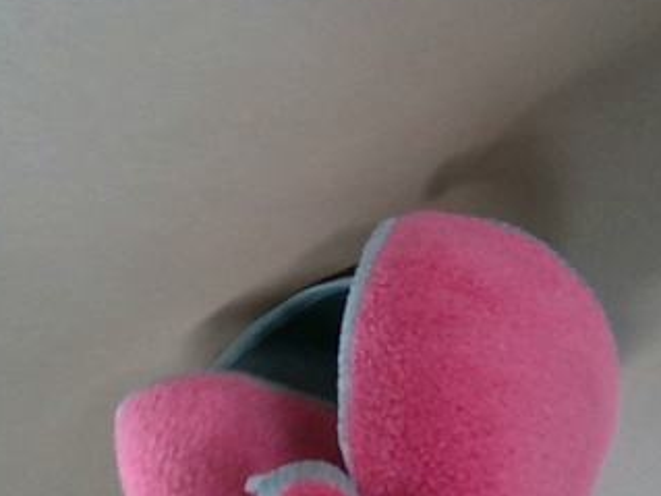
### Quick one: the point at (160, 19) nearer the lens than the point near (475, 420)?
no

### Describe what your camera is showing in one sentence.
A fuzzy pink object with rounded sections, pale grey edging and a dark grey part behind them sits against a plain beige-grey surface with soft shadows.

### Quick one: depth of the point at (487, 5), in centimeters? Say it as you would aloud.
twenty-three centimetres

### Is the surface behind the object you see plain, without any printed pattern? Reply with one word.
Yes

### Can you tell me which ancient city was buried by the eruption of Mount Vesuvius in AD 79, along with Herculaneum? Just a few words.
The Roman city of Pompeii

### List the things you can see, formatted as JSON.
["fuzzy pink object with pale grey edging", "plain beige-grey surface"]

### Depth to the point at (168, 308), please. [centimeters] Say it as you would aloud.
twenty-eight centimetres

